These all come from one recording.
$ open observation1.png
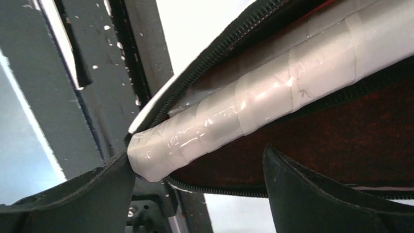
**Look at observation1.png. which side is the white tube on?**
Right.

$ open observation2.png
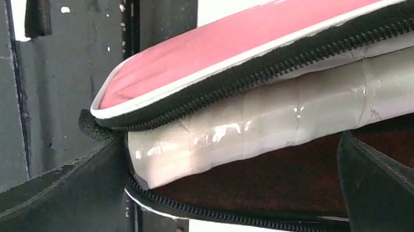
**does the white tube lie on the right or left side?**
Right.

